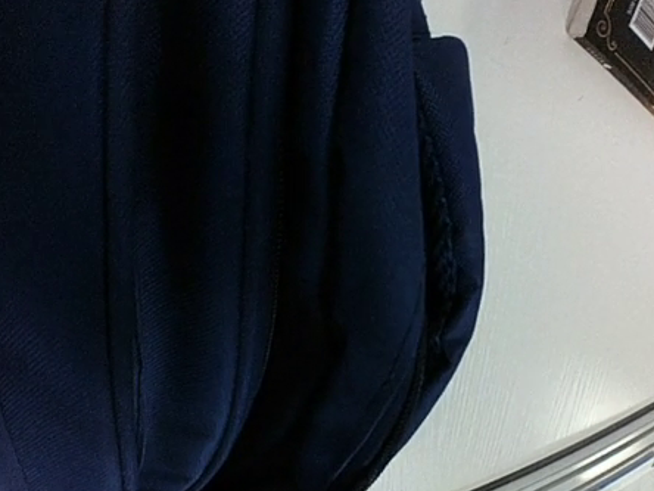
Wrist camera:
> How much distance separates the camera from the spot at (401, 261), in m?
About 0.126 m.
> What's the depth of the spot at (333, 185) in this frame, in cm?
About 12.1 cm.
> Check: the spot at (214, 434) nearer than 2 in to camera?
No.
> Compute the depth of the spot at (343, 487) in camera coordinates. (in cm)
About 15.4 cm.
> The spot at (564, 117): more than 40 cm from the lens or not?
No.
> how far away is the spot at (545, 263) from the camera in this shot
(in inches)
About 9.6 in.
